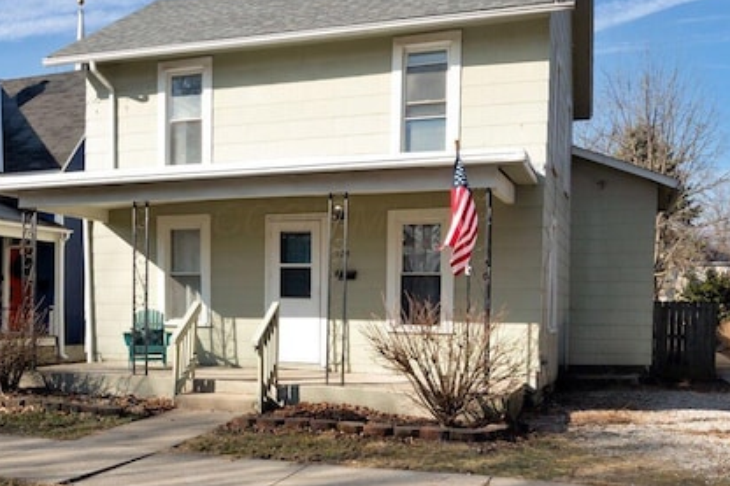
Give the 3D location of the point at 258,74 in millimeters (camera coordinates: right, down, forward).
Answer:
(-1593, -2528, 11102)

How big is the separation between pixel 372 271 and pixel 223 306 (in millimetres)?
2395

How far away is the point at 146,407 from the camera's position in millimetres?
9368

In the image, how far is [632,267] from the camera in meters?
13.9

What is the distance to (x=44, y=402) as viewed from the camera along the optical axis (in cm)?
931

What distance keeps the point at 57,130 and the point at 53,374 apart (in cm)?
1009

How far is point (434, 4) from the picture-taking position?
34.0 feet

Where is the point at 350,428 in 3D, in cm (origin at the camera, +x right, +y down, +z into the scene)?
(-16, 198, 805)

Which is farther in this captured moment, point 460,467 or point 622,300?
point 622,300

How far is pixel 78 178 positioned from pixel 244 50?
3095mm

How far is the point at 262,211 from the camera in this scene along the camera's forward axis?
11106mm

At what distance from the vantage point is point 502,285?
32.9 ft

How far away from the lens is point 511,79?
1004cm

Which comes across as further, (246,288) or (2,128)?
(2,128)

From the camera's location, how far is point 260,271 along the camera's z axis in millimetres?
11085

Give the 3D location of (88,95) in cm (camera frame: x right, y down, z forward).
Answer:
(-450, -240, 1193)

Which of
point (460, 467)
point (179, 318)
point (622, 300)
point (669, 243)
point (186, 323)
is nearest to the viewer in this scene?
point (460, 467)

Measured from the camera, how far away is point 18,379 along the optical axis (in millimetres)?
9819

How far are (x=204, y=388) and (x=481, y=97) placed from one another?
5.35 metres

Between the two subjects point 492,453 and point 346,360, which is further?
point 346,360

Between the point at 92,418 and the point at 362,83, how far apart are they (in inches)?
225

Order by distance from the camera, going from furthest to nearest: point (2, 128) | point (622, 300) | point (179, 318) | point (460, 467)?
1. point (2, 128)
2. point (622, 300)
3. point (179, 318)
4. point (460, 467)

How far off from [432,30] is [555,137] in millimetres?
2473
